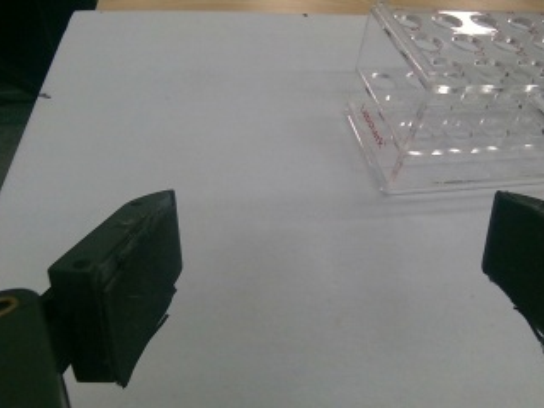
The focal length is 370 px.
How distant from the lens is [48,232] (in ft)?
0.593

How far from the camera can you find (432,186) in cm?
21.4

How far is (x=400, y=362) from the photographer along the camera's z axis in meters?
0.148

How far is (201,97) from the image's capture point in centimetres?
25.7

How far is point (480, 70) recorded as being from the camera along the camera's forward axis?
6.64 inches

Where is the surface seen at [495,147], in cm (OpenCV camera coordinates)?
(12.3, -3.1, 19.5)

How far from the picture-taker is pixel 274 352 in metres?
0.149

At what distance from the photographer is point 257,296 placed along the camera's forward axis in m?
0.164

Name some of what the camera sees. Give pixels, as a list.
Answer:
- empty clear acrylic rack [487, 102]

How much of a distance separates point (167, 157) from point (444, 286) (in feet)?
0.539

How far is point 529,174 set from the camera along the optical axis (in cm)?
22.3

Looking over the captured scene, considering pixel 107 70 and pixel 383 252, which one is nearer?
pixel 383 252

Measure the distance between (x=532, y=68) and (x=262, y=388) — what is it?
0.193 metres

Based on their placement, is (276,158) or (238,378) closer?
(238,378)

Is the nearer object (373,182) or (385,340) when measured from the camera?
(385,340)

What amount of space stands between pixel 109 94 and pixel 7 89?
3.772ft

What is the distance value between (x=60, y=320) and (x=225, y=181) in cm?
14.8

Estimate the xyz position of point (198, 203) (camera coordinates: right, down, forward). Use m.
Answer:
(-0.038, 0.000, 0.197)
